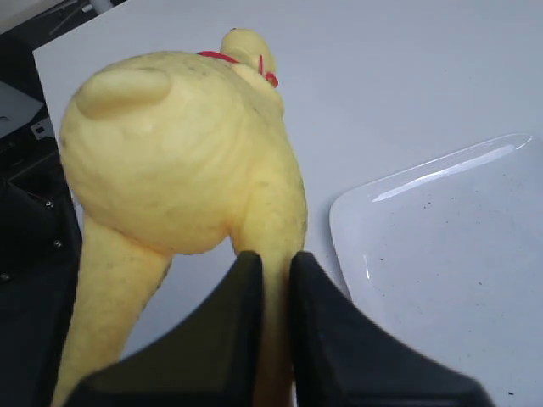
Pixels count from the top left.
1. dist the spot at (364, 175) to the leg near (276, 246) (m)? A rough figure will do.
Best guess: 0.37 meters.
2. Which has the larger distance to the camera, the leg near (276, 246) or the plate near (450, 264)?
My answer is the plate.
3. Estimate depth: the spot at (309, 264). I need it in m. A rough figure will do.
Maybe 0.11 meters.
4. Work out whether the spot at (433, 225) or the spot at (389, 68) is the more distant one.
That would be the spot at (389, 68).
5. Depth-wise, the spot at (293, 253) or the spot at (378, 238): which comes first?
The spot at (293, 253).
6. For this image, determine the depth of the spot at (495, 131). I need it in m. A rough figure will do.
About 0.46 meters.
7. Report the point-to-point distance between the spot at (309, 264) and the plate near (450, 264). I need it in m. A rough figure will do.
Around 0.32 meters, point to point.
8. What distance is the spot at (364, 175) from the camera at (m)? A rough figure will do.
Depth: 0.47 meters.
